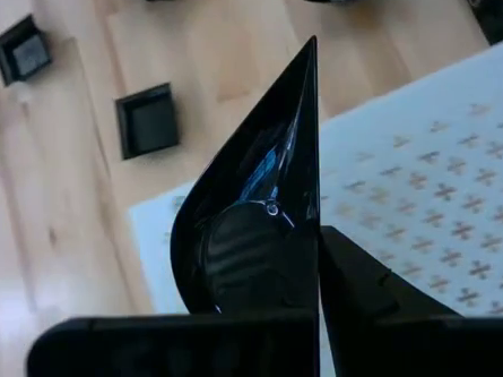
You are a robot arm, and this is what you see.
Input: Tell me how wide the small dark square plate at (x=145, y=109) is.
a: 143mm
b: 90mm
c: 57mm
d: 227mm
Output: c: 57mm
